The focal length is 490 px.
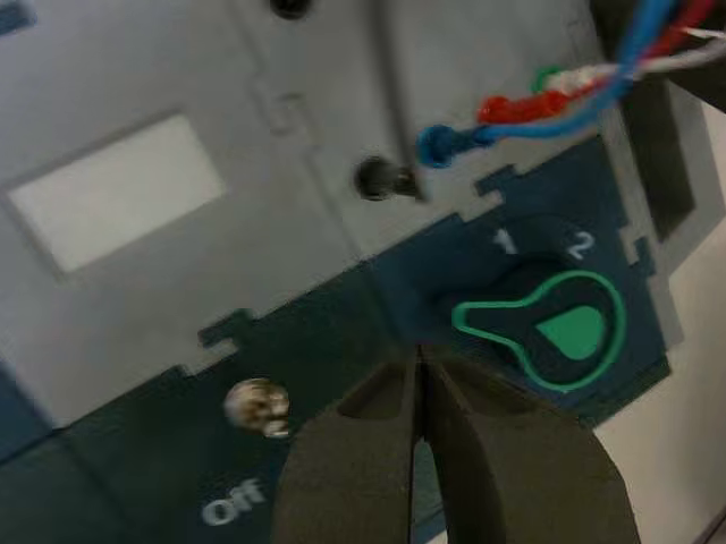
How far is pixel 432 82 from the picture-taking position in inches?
6.09

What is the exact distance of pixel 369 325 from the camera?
0.538 ft

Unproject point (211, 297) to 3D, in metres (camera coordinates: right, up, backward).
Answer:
(-0.045, -0.008, -0.148)

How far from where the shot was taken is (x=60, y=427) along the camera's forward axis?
143mm

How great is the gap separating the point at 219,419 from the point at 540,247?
0.410ft

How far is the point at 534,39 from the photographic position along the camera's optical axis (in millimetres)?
161

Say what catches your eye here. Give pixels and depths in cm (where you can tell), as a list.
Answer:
- grey display window (115,190)
- green-outlined knob (554,331): 16.1 cm
- dark-blue switch panel (247,455): 16.0 cm

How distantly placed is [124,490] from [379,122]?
137mm

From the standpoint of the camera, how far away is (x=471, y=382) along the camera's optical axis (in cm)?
10.5

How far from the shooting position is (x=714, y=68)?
0.139 m

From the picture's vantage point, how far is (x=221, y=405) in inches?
6.11

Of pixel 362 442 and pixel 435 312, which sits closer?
pixel 362 442

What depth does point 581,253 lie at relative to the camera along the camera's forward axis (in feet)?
0.600

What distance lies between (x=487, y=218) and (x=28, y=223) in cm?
13.6

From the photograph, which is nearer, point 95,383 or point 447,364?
point 447,364

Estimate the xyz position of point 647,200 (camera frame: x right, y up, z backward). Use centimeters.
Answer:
(11.2, 2.8, -18.7)

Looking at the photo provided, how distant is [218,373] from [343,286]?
0.154ft
